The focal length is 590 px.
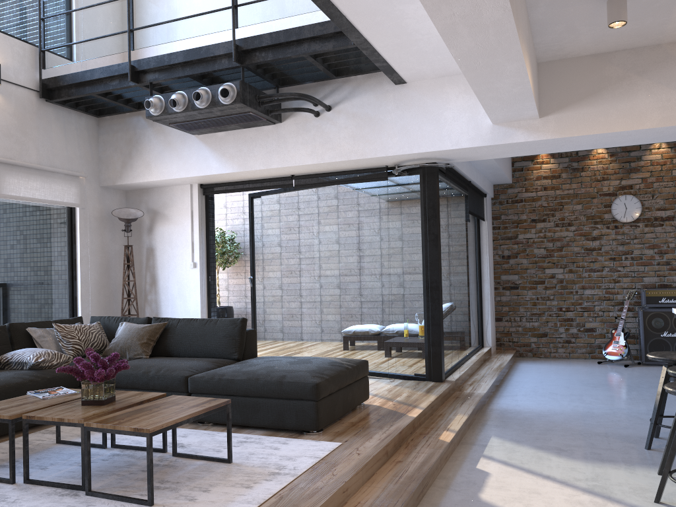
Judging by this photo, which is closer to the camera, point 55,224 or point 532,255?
point 55,224

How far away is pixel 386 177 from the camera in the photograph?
5606 millimetres

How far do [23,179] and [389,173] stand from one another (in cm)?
347

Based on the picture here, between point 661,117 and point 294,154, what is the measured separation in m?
3.02

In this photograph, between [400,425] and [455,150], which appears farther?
[455,150]

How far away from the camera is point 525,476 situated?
348cm

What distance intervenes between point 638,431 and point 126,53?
6388 millimetres

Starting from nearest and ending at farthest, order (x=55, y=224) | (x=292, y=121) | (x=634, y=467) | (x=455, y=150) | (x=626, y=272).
(x=634, y=467) → (x=455, y=150) → (x=292, y=121) → (x=55, y=224) → (x=626, y=272)

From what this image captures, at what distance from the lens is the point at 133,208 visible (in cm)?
646

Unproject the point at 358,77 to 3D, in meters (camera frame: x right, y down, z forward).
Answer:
(0.19, -1.65, 5.22)

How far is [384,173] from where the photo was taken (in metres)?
5.61

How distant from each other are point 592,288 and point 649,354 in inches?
157

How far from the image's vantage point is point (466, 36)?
297 centimetres

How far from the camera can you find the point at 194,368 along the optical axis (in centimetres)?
433

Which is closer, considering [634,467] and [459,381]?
[634,467]

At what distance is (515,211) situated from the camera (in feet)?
26.8

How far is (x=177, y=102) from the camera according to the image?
499 cm

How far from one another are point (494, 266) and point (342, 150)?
12.6 ft

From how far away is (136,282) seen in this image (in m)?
6.65

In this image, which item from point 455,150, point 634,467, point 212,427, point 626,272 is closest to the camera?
point 634,467

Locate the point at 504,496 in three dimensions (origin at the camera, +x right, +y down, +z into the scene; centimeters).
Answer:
(90, 127, 319)

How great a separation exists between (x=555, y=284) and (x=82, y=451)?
21.8 ft

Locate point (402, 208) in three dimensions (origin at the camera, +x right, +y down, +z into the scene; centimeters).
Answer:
(63, -52, 572)
